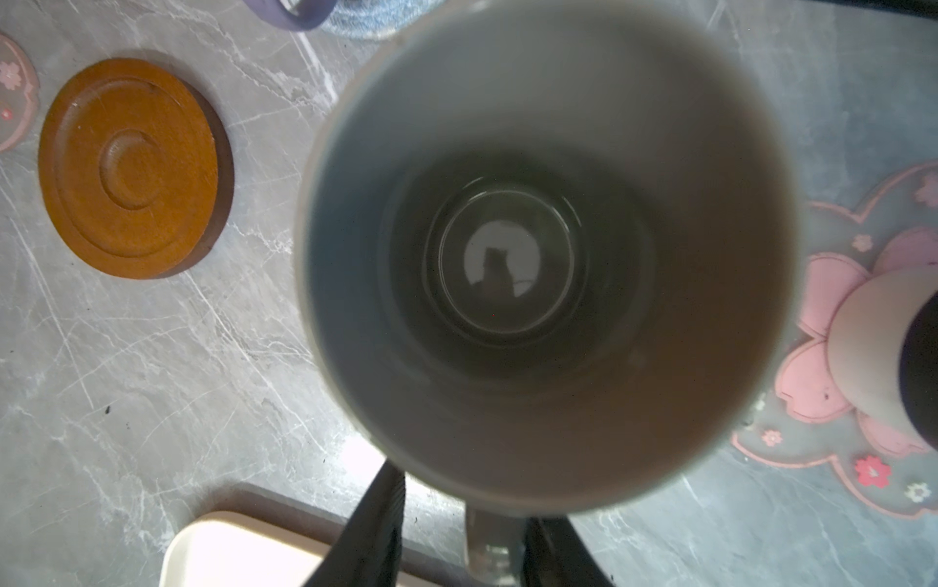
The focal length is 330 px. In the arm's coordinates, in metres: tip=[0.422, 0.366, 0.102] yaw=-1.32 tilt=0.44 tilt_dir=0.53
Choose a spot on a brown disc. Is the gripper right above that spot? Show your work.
Brown disc: at (135, 162)
Where the gripper would land: (473, 377)
Offset right in the picture ≈ -0.187 m
Offset up in the picture ≈ 0.110 m
Picture right, in the arm's axes = (cos(yaw), sin(yaw)) = (cos(-1.32), sin(-1.32)) = (0.248, -0.969)
Picture up, in the arm's axes = (-sin(yaw), cos(yaw)) = (0.969, 0.248)
Move = offset right × picture right + offset up × picture up = -0.187 × (0.248, -0.969) + 0.110 × (0.969, 0.248) = (0.060, 0.208) m
Goal = tip + move = (0.422, 0.366) + (0.060, 0.208) = (0.482, 0.574) m
Length of the move = √(0.060² + 0.208²) = 0.216 m
Lined up (within 0.02 m)? 0.216 ≥ 0.02, so no
